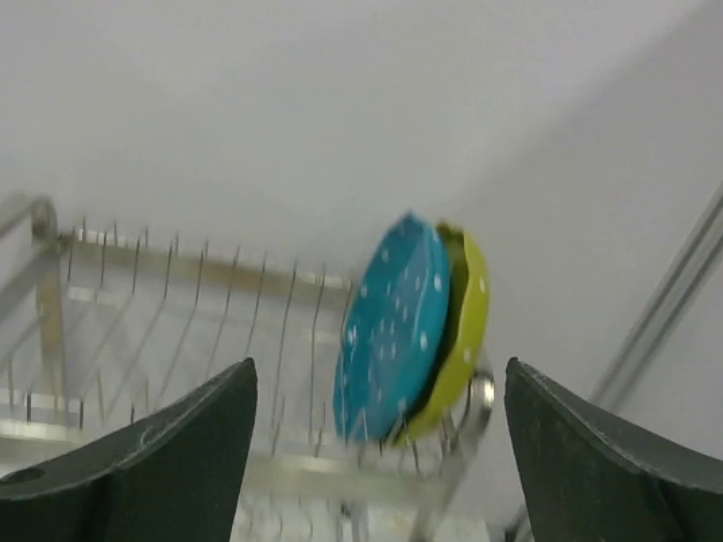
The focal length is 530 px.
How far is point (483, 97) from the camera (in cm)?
47.4
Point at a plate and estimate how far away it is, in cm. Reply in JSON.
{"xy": [390, 299], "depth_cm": 48.3}
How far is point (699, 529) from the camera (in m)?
0.058
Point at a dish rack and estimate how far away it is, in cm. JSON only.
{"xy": [111, 322], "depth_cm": 56.4}
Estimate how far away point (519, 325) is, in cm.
61.2
